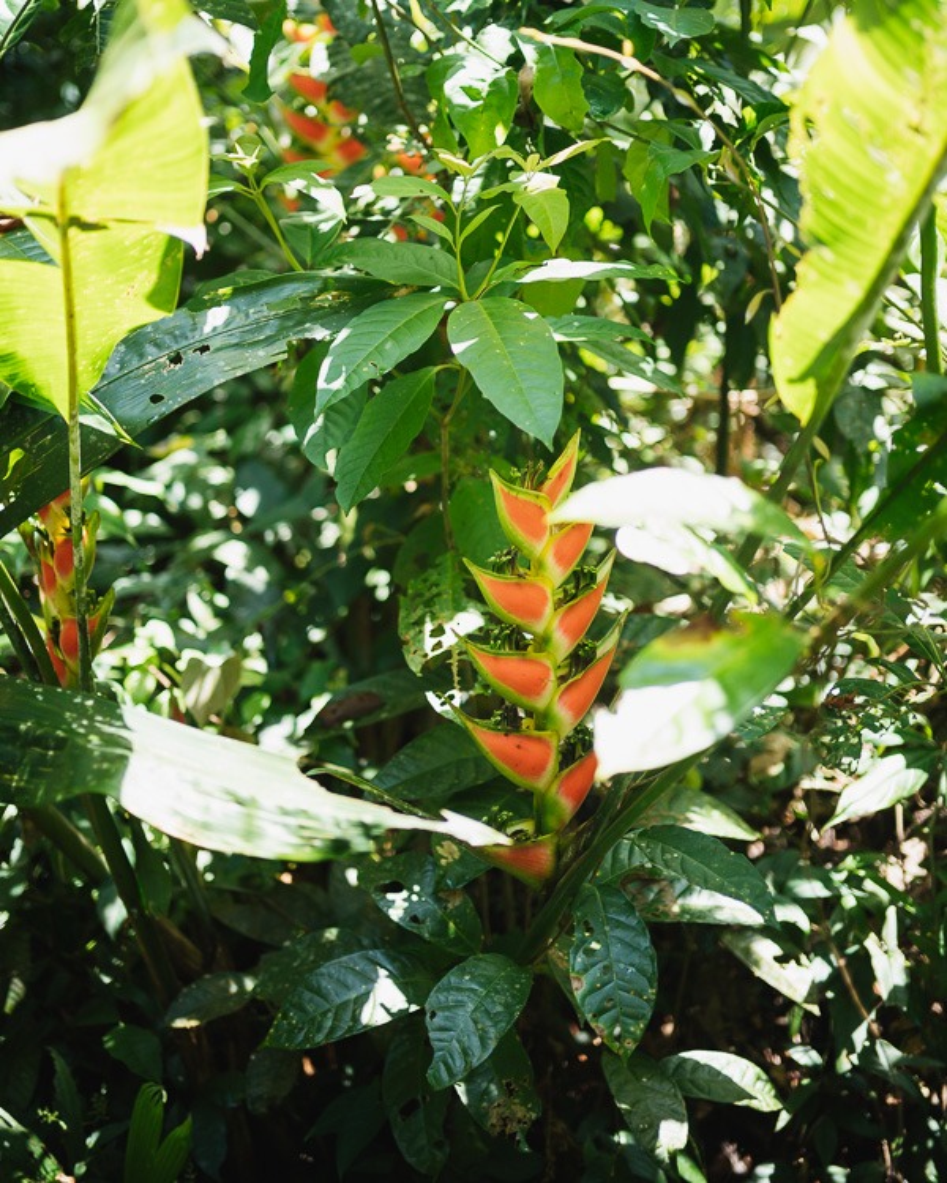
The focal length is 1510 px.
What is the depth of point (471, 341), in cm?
126.4
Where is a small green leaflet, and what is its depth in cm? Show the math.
Position in the image: (613, 966)
Endpoints: (598, 885), (627, 1056)
Size in the image = sqrt((627 - 598)^2 + (1056 - 885)^2) = 173 px
Physical size ≈ 14.9 cm
Depth = focal length * physical size / size in the image = 1510 * 14.9 / 173 = 130.1 cm
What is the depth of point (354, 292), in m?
1.472
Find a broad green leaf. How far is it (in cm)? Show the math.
Position in the image: (677, 503)
Endpoints: (570, 497), (791, 519)
Size in the image = sqrt((791 - 570)^2 + (519 - 497)^2) = 222 px
Physical size ≈ 14.5 cm
Depth = focal length * physical size / size in the image = 1510 * 14.5 / 222 = 98.6 cm
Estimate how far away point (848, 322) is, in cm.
105.3
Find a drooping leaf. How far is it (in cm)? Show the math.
Position in the image: (693, 691)
Endpoints: (597, 754), (791, 626)
Size in the image = sqrt((791 - 597)^2 + (754 - 626)^2) = 232 px
Physical size ≈ 14.6 cm
Depth = focal length * physical size / size in the image = 1510 * 14.6 / 232 = 95.0 cm
